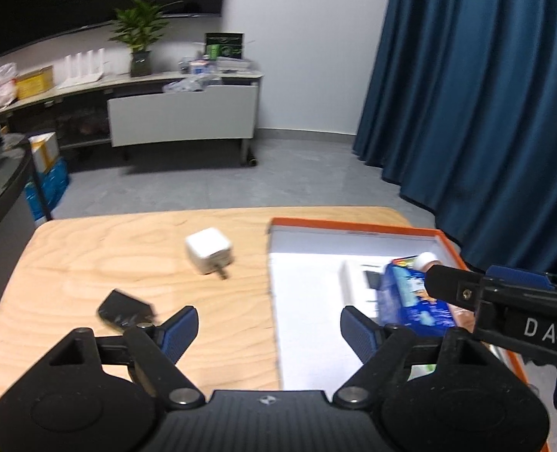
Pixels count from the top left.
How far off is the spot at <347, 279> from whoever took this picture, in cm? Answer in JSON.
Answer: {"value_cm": 27.8}
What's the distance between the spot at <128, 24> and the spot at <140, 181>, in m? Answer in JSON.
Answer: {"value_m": 0.731}
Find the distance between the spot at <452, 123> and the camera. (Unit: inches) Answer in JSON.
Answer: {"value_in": 41.0}
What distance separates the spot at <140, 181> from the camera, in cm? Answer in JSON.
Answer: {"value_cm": 114.0}
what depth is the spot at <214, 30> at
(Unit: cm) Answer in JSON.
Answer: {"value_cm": 120.4}
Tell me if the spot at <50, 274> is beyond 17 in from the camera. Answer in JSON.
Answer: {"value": false}
